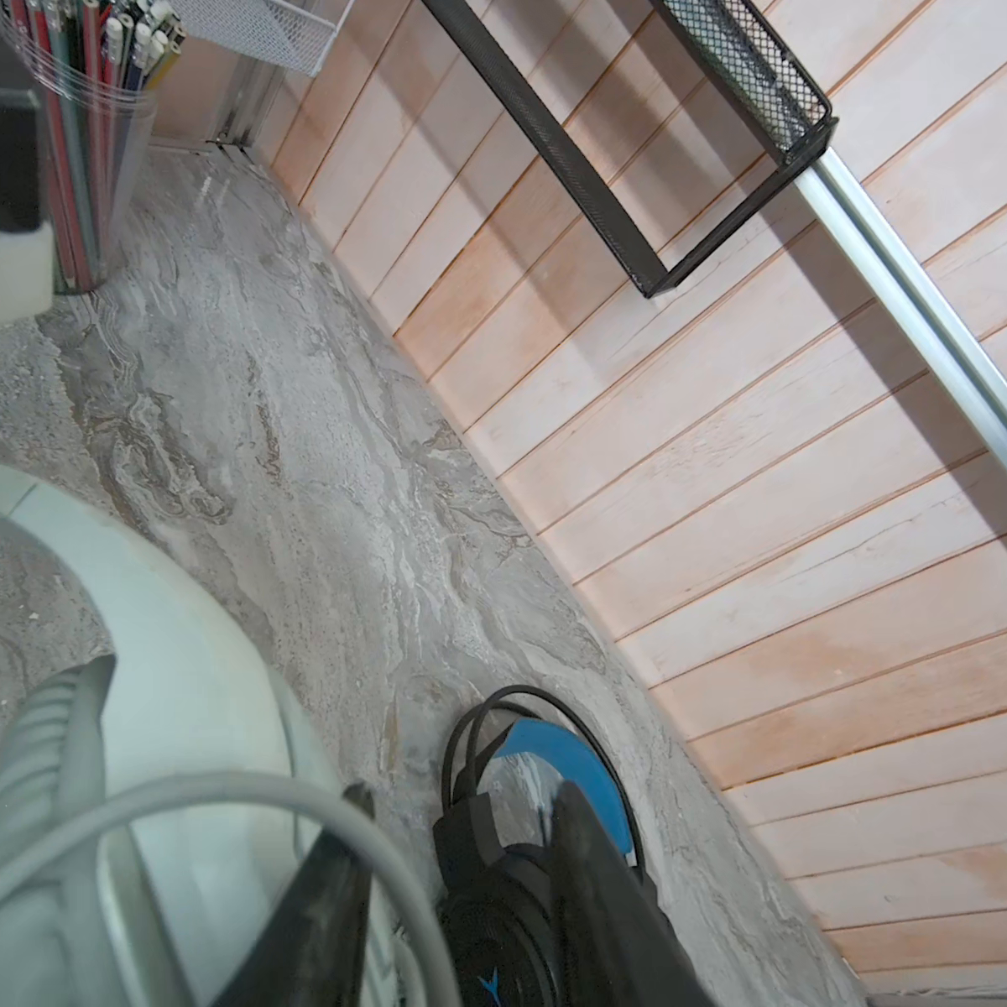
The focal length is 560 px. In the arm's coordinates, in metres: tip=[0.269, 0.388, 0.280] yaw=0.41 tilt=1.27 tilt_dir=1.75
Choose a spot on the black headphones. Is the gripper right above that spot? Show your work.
Black headphones: at (500, 893)
Where the gripper would land: (92, 952)
Offset right in the picture ≈ 0.182 m
Offset up in the picture ≈ 0.027 m
Picture right, in the arm's axes = (cos(yaw), sin(yaw)) = (cos(0.41), sin(0.41)) = (0.917, 0.399)
Picture up, in the arm's axes = (-sin(yaw), cos(yaw)) = (-0.399, 0.917)
Move = offset right × picture right + offset up × picture up = 0.182 × (0.917, 0.399) + 0.027 × (-0.399, 0.917) = (0.156, 0.097) m
Target = tip + move = (0.269, 0.388) + (0.156, 0.097) = (0.425, 0.485) m
Length of the move = √(0.156² + 0.097²) = 0.184 m
Lined up (within 0.02 m)? 0.184 ≥ 0.02, so no
